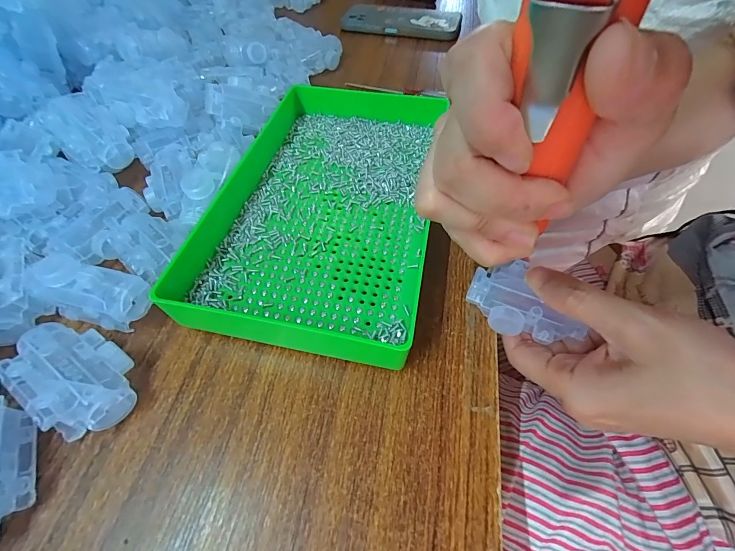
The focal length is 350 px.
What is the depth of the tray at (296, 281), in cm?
26.6
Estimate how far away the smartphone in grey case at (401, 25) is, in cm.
50.4
